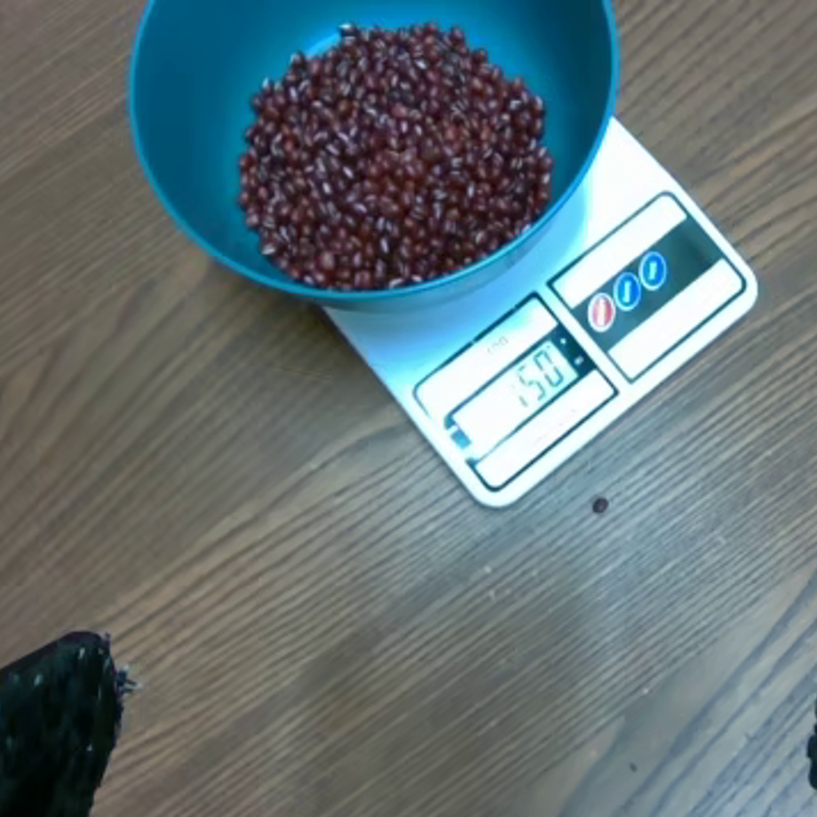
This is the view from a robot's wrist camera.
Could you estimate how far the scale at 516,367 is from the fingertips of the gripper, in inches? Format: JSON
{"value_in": 8.8}

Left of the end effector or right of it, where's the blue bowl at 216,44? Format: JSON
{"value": "left"}

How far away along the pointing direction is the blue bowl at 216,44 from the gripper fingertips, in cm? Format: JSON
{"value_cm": 25.2}

